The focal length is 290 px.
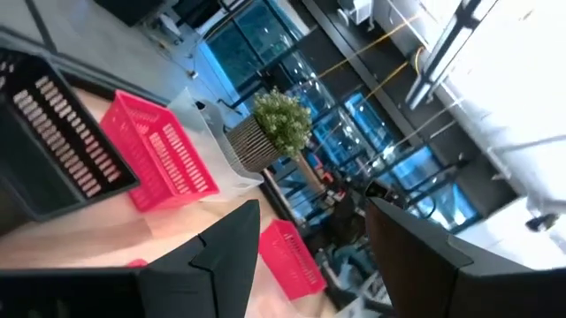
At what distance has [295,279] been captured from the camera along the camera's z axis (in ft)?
1.671

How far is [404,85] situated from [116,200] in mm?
4834

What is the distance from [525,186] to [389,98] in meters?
2.441

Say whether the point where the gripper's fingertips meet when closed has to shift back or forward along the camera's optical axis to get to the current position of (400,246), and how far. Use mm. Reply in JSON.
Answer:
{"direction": "back", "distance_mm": 30}

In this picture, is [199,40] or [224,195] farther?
[199,40]

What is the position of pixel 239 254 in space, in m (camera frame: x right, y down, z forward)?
(-0.012, 0.024, 0.075)

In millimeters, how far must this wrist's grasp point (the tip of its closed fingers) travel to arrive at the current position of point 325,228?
663

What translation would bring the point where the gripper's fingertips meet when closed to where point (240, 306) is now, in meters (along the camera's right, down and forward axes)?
(-0.023, 0.021, -0.030)

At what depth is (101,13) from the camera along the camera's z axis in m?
2.813

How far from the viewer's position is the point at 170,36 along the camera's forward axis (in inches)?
147.89

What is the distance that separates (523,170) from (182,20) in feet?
17.417

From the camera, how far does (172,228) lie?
0.371 meters

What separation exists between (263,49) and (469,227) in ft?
14.266

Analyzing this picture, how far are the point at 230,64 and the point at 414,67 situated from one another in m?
2.893

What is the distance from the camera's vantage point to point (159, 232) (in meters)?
0.345

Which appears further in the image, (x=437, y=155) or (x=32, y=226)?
(x=437, y=155)

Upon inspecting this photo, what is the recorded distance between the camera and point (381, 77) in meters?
4.483

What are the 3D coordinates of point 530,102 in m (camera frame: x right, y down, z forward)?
(2.827, -0.696, 3.273)

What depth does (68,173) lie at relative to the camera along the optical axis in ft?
0.854

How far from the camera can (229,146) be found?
657 mm

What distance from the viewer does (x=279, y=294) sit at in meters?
0.504

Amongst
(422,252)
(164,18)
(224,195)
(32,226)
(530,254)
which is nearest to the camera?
(422,252)

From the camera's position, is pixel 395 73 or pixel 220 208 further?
pixel 395 73

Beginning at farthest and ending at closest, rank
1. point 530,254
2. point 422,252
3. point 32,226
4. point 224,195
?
point 530,254
point 224,195
point 32,226
point 422,252

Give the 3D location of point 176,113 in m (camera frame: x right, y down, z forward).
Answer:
(-0.189, -0.084, 0.494)

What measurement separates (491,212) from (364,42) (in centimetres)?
341.7

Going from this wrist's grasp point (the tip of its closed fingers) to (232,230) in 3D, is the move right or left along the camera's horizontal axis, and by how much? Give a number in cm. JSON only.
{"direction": "left", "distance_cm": 2.4}
